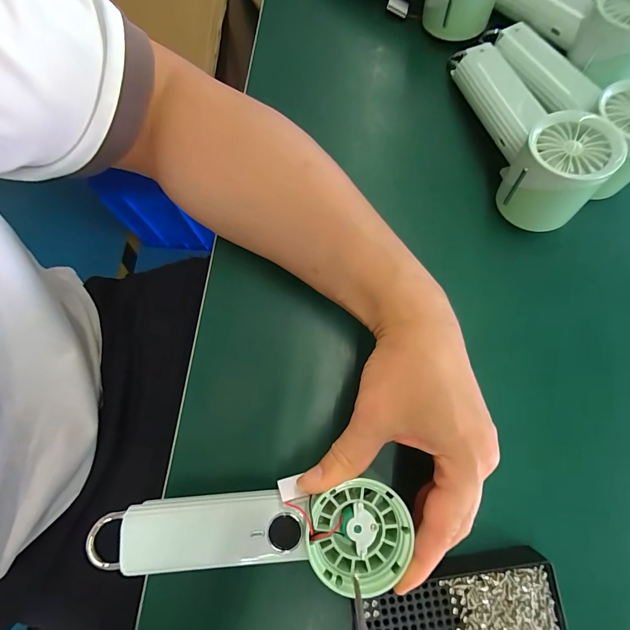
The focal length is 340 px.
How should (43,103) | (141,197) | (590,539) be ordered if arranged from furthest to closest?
(141,197)
(590,539)
(43,103)

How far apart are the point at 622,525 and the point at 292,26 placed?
605 mm

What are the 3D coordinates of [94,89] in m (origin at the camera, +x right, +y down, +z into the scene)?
(-0.127, -0.130, 0.203)

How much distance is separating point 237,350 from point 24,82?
19.8cm

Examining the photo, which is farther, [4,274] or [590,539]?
[590,539]

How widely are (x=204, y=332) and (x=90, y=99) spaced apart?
16.3cm

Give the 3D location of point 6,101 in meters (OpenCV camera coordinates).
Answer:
(-0.161, -0.111, 0.184)

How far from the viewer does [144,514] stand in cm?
20.8

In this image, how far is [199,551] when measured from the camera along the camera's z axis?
0.203 meters

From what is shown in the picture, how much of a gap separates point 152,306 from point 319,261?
12.52 inches

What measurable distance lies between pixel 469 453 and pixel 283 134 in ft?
0.743

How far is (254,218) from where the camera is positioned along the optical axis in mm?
225

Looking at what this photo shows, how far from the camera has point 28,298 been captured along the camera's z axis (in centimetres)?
24.1

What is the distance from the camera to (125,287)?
1.452ft

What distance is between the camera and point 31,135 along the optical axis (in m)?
0.198

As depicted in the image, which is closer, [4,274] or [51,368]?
[4,274]

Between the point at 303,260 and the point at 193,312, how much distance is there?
0.280m

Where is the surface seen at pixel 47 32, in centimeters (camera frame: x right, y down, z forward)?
(-14.0, -14.7, 18.6)

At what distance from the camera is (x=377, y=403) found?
0.188 meters

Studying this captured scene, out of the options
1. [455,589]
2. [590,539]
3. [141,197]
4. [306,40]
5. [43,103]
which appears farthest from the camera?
[141,197]

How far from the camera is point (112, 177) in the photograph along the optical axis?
2.658ft

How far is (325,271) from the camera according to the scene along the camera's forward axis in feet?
0.724

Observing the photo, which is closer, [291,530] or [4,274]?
[291,530]
